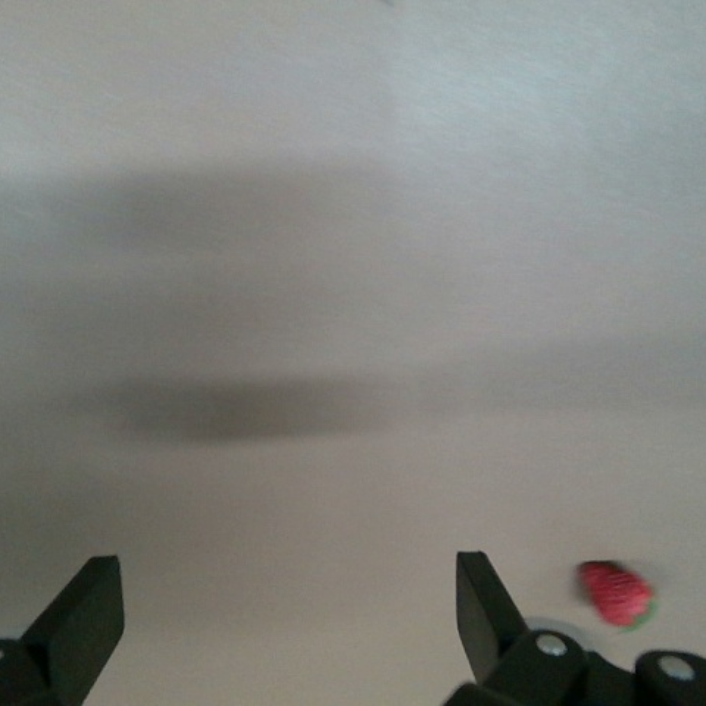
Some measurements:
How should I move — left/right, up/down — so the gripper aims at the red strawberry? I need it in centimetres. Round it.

17cm to the right; 9cm down.

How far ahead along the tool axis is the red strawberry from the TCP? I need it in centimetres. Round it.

13cm.

